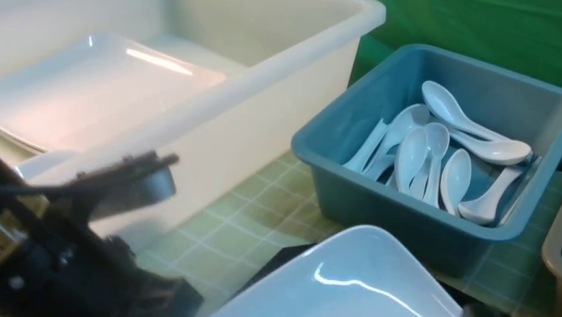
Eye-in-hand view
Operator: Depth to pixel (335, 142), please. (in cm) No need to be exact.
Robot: 63 centimetres
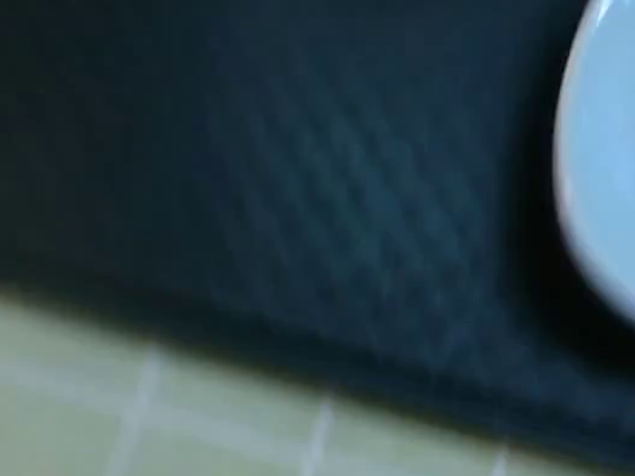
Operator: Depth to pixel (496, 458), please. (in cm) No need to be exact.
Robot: 29 centimetres
